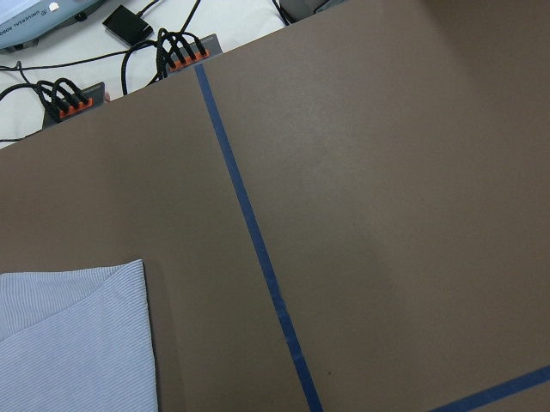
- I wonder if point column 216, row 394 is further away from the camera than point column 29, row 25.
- No.
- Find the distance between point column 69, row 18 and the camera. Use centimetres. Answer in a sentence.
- Its depth is about 60.7 cm.
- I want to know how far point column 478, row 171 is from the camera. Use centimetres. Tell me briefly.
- Somewhere near 36.3 cm.
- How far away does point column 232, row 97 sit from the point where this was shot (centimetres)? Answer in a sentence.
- The depth is 42.6 cm.
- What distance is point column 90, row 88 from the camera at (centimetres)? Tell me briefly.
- Estimated at 56.0 cm.
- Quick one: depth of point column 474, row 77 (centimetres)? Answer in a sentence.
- Its depth is about 38.9 cm.
